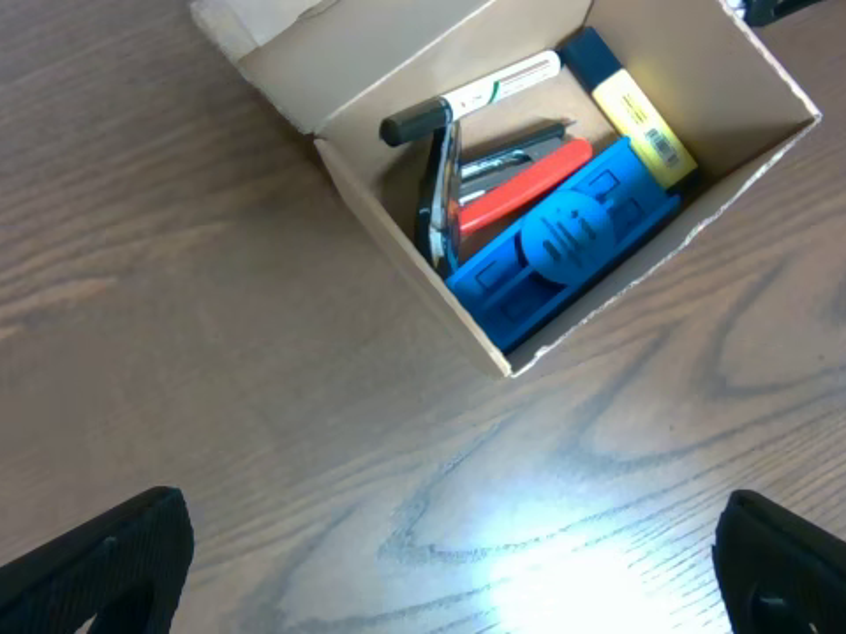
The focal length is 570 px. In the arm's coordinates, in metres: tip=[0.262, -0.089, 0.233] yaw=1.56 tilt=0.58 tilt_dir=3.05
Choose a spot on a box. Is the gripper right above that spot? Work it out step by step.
Box: pixel (376, 53)
Going straight down, the gripper lands at: (423, 426)
Offset right in the image ≈ -0.025 m
Offset up in the image ≈ 0.172 m
Image right, in the arm's axes = (cos(yaw), sin(yaw)) = (cos(1.56), sin(1.56)) = (0.011, 1.000)
Image up, in the arm's axes = (-sin(yaw), cos(yaw)) = (-1.000, 0.011)
Move = offset right × image right + offset up × image up = -0.025 × (0.011, 1.000) + 0.172 × (-1.000, 0.011) = (-0.172, -0.023) m
Goal = tip + move = (0.262, -0.089) + (-0.172, -0.023) = (0.090, -0.112) m
Length of the move = √((-0.172)² + (-0.023)²) = 0.174 m
Lined up (within 0.02 m)? 0.174 ≥ 0.02, so no
